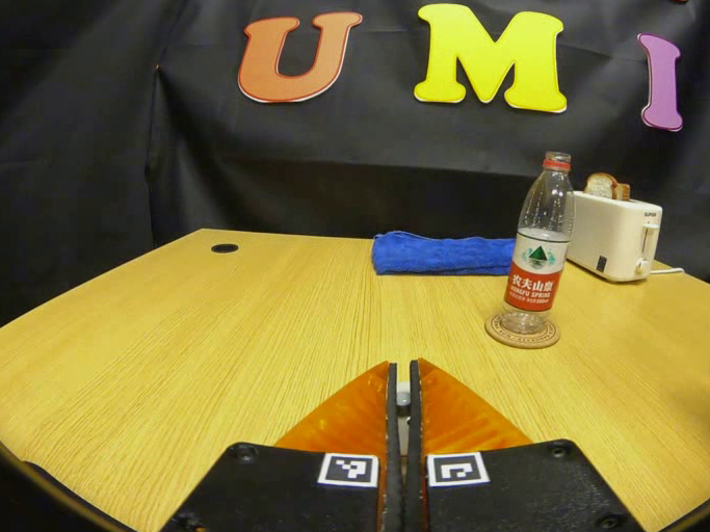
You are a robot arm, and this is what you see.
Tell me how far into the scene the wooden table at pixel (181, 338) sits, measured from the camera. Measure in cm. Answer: 28.8 centimetres
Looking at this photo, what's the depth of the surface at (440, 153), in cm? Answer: 60.7 centimetres
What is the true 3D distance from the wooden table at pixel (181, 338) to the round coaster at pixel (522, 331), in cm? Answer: 34.8 centimetres
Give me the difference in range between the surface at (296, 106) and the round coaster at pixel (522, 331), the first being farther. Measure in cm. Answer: 32.2 centimetres
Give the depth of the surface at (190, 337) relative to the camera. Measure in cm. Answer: 29.4 centimetres
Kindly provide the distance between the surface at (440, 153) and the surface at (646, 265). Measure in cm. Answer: 47.1 centimetres
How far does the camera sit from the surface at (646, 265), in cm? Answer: 40.0 centimetres
